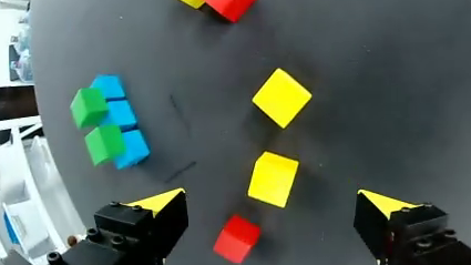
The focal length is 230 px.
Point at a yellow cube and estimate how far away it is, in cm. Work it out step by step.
Pixel: (273, 179)
Edge pixels: (253, 172), (292, 185)
Size in the image = √((292 - 253)² + (185 - 172)²) = 41 px
Physical size ≈ 3.0 cm
Depth = focal length · physical size / size in the image = 230 · 3.0 / 41 = 16.8 cm
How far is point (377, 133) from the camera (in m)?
0.17
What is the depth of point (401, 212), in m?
0.07
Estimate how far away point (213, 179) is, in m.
0.21
